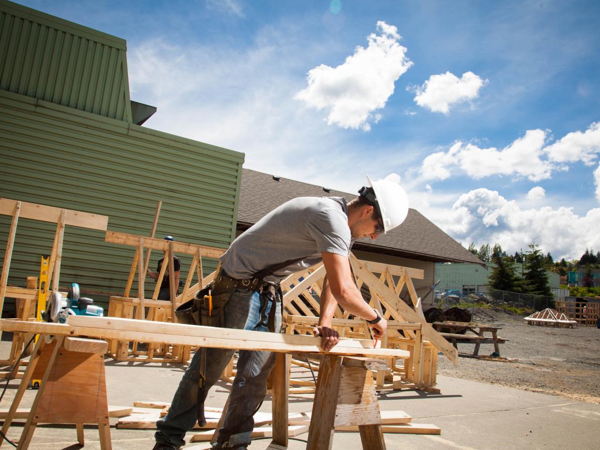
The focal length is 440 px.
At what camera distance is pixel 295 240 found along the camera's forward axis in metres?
2.66

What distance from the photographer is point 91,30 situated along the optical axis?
11.6 meters

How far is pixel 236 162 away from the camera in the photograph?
498 inches

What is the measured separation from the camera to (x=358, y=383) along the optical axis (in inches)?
95.5

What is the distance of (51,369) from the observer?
252 cm

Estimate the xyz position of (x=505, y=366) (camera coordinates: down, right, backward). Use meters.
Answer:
(3.54, 5.14, -10.80)

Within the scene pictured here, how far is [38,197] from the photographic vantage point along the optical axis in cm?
1041

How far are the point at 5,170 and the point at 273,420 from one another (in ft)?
33.0

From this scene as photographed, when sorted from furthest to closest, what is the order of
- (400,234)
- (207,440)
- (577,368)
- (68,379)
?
(400,234) → (577,368) → (207,440) → (68,379)

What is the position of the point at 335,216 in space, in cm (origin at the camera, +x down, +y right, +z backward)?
(-5, 20, -248)

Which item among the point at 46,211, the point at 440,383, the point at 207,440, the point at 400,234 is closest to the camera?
the point at 207,440

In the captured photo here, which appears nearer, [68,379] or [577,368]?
[68,379]

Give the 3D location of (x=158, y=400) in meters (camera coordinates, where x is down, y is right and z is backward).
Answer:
(1.83, -1.47, -4.62)

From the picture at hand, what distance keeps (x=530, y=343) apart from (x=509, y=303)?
828 inches

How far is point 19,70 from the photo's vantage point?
10.8 m

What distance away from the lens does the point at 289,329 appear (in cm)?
607

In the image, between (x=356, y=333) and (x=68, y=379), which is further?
(x=356, y=333)

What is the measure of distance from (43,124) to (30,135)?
15.3 inches

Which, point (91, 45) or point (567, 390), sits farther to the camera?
point (91, 45)

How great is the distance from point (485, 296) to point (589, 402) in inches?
1348

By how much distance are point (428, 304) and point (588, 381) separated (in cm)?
1053

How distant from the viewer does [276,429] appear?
10.1 feet

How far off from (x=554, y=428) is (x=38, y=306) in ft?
18.8
